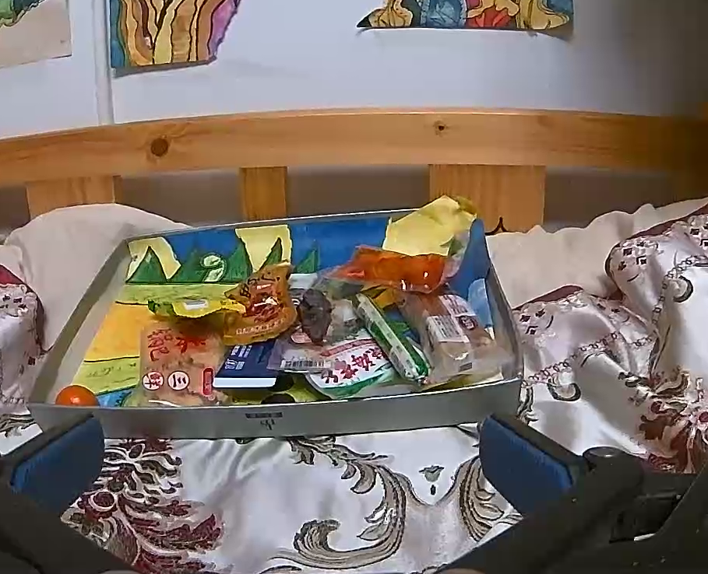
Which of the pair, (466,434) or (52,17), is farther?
(52,17)

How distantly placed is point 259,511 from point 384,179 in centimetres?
36.2

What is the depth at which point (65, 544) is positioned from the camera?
0.060 metres

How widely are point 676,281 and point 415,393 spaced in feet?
0.650

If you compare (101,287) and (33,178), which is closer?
(101,287)

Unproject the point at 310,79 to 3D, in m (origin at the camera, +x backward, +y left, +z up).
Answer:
(-0.607, 0.045, 0.226)

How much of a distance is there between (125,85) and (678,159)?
0.627m

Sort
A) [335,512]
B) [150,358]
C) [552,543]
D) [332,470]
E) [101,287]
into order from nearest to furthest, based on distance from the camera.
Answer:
1. [552,543]
2. [335,512]
3. [332,470]
4. [150,358]
5. [101,287]

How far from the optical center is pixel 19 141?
575 mm

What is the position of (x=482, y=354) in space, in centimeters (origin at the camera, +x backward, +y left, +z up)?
(-38.5, -8.7, -4.5)

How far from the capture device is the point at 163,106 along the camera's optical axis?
0.623m

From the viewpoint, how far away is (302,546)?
11.55 inches

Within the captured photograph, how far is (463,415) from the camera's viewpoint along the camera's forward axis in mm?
369

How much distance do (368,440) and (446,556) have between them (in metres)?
0.109

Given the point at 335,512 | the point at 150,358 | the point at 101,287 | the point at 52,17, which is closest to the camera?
the point at 335,512

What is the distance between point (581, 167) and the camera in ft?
1.830

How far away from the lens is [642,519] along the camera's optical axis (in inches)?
3.13

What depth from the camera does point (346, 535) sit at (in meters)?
0.299

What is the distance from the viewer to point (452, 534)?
0.287 m

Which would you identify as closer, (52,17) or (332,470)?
(332,470)

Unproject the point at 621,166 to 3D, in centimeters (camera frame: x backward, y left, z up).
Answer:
(-54.9, -28.0, 12.2)

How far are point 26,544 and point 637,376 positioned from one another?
34.8cm

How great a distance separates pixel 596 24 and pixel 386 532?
1.844 feet
